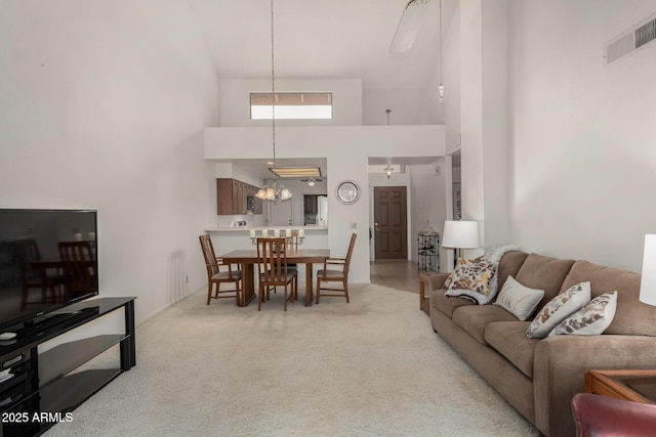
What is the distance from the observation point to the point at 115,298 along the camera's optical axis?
3141 millimetres

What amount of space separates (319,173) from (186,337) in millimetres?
5749

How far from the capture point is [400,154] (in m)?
6.32

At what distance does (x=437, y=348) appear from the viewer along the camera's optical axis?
331 centimetres

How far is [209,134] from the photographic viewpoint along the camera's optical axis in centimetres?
625

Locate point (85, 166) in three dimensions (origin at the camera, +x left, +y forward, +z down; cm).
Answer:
(215, 321, -46)

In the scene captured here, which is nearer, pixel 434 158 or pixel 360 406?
pixel 360 406

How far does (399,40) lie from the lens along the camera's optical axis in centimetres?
306

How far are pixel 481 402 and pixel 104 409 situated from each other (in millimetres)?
2448

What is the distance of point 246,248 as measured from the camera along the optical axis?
654 centimetres

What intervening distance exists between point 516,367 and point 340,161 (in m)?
4.62

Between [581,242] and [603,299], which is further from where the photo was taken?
[581,242]

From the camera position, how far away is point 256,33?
6195 millimetres

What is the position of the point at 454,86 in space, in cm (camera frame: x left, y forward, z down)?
(-213, 609, -222)

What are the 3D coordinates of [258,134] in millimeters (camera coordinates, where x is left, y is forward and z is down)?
(1196, 6262, -1453)

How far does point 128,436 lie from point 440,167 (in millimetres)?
6293

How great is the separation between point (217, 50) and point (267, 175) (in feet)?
13.7

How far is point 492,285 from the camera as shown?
133 inches

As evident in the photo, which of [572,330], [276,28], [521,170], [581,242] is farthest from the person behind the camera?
[276,28]

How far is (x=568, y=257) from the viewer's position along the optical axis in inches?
128

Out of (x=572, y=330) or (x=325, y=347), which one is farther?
(x=325, y=347)

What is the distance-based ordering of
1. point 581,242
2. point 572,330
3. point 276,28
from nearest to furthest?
point 572,330 → point 581,242 → point 276,28

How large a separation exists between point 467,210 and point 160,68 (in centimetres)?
437
